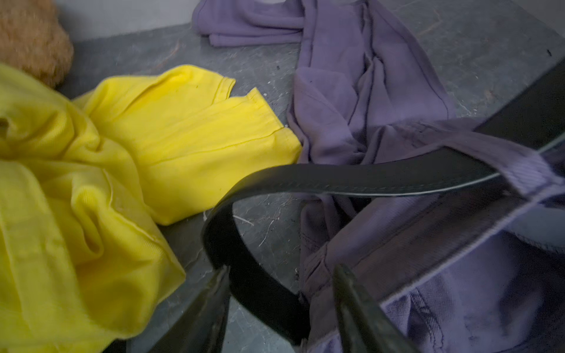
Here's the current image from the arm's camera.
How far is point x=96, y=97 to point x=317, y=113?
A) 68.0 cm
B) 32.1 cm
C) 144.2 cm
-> B
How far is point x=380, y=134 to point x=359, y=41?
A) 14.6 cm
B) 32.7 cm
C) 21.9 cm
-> C
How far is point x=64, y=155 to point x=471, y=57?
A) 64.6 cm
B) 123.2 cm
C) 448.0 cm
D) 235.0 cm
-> A
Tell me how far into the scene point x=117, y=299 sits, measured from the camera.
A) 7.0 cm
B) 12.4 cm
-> B
